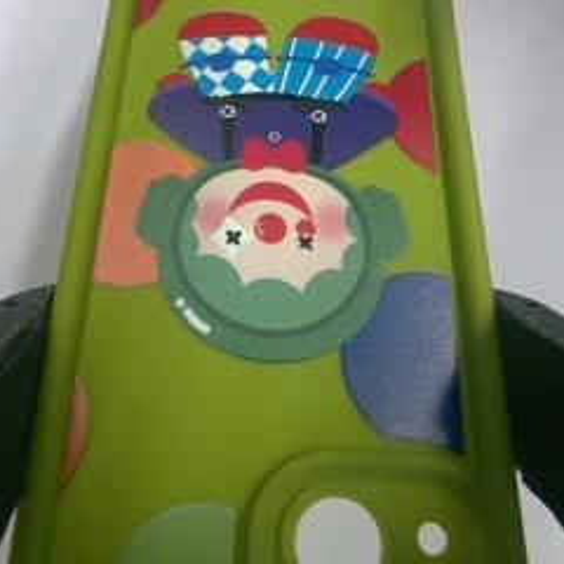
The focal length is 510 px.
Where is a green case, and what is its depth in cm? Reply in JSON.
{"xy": [273, 410], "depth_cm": 7.6}
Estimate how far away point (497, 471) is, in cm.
7.2
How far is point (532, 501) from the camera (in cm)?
15.6
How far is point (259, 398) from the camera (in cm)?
7.7
